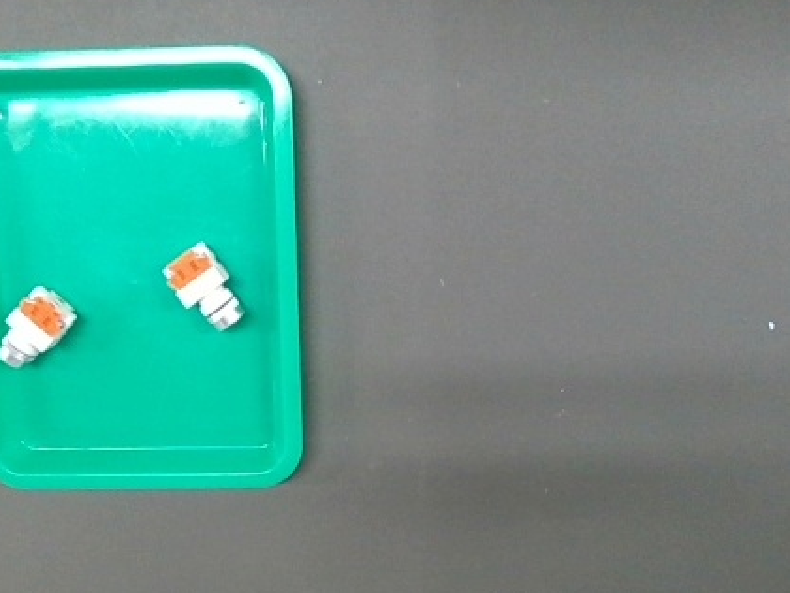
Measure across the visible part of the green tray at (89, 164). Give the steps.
Real size ≈ 33.0 cm
Edges: (110, 51), (121, 486)
Size in pixels = √((121 − 110)² + (486 − 51)²) = 435 px
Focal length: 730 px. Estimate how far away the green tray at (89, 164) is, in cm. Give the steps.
Depth = focal length × real size / size in pixels = 730 × 33.0 / 435 = 55.4 cm
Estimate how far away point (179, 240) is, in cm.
56.8
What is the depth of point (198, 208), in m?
0.562
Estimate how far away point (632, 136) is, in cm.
54.0
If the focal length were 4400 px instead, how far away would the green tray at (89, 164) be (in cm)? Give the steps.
Depth = focal length × real size / size in pixels = 4400 × 33.0 / 435 = 333.8 cm
